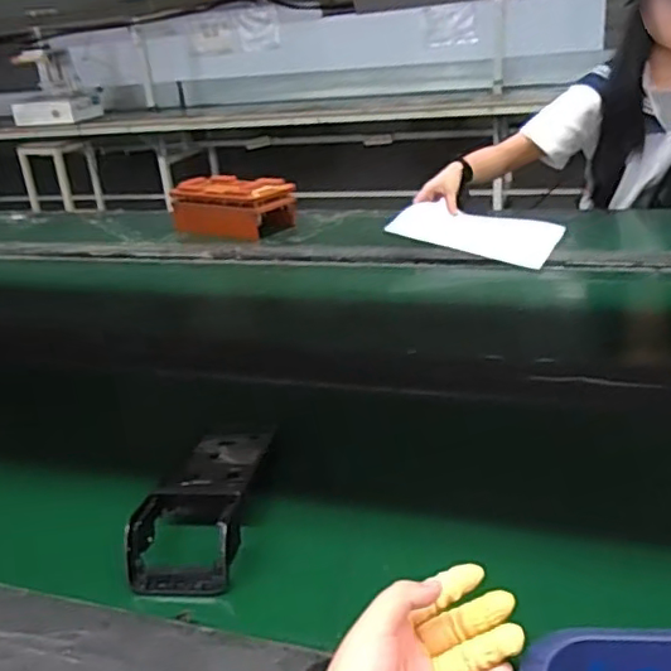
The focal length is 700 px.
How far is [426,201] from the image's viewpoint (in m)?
1.301

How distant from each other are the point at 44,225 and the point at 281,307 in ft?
3.244

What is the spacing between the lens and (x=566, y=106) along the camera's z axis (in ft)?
4.857

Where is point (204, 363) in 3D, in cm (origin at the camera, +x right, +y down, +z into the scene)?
(-17.3, 3.8, 93.3)

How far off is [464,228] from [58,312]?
0.693 metres

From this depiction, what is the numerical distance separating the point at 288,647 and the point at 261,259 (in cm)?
88.8

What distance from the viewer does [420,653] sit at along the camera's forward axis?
40.0 centimetres

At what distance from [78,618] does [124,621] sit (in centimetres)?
3.3

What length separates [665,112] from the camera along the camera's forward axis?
1.426 metres

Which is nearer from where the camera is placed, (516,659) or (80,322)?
(516,659)

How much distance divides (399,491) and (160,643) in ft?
1.170

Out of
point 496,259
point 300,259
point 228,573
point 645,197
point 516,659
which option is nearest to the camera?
point 516,659

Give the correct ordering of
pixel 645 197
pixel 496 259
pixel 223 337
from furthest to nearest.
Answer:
pixel 645 197, pixel 496 259, pixel 223 337

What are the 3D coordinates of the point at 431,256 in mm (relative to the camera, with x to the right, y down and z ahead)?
(164, -134, 1198)

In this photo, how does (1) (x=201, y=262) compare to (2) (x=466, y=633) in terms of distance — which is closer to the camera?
(2) (x=466, y=633)

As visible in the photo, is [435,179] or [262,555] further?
[435,179]

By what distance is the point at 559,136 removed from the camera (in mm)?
1481

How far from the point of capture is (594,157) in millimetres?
1513

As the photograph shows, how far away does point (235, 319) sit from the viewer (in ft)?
3.386

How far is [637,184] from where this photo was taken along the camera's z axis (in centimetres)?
143.5

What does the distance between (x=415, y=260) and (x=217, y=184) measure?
524 millimetres

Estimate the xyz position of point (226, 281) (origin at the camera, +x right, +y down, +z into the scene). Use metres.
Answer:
(-0.189, -0.093, 1.217)

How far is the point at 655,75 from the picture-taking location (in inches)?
56.01
